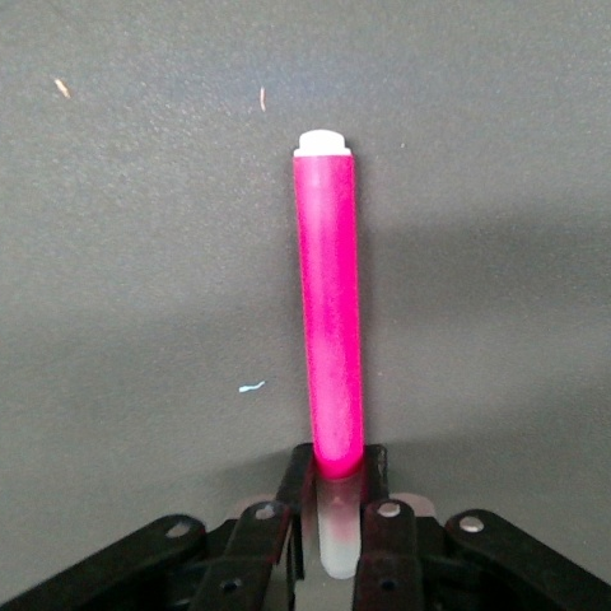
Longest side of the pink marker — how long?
Best guess, 3.7in.
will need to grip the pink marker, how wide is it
That'd be about 0.6in.
